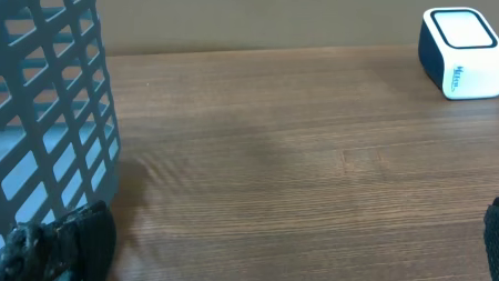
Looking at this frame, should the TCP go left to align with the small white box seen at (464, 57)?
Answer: no
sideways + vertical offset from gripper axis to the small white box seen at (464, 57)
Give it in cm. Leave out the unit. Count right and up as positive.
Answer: [20.2, -8.7]
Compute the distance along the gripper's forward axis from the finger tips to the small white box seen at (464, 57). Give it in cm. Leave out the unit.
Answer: 35.3
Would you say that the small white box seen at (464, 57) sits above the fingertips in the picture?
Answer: yes
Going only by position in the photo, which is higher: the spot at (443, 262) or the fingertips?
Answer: the fingertips
